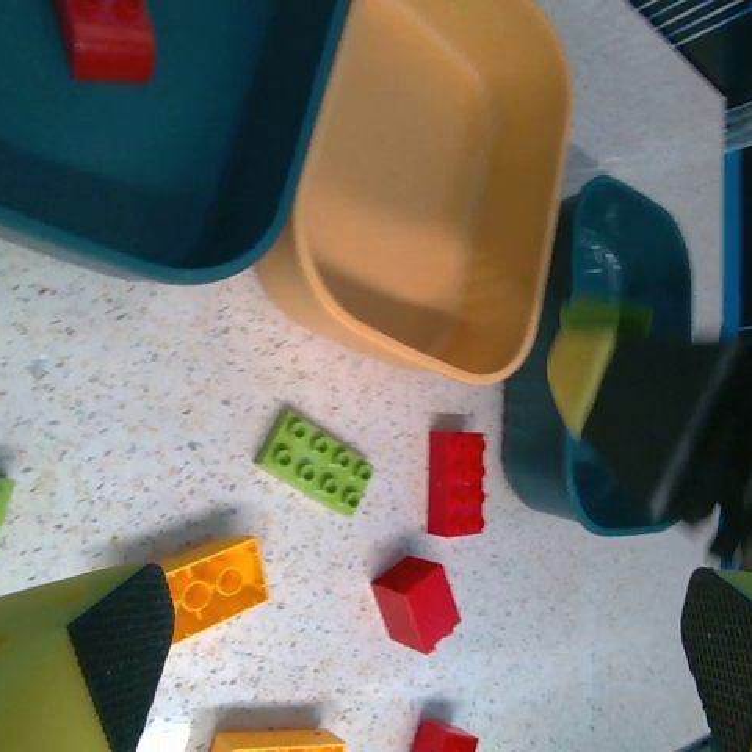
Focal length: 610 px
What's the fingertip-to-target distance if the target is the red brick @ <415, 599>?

25.4 centimetres

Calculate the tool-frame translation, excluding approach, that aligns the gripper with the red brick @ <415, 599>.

left 0.6 centimetres / down 18.6 centimetres

